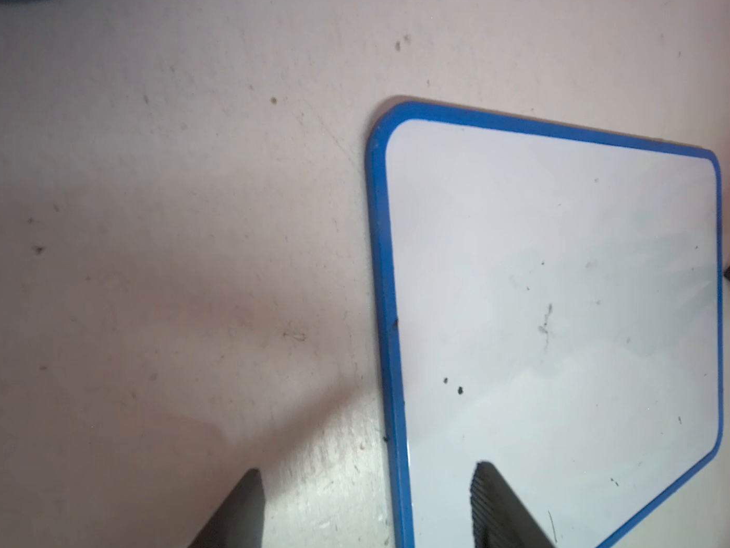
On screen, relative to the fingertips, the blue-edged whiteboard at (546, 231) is higher.
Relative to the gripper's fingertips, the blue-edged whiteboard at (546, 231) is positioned 9 centimeters right, 4 centimeters up and 10 centimeters forward.
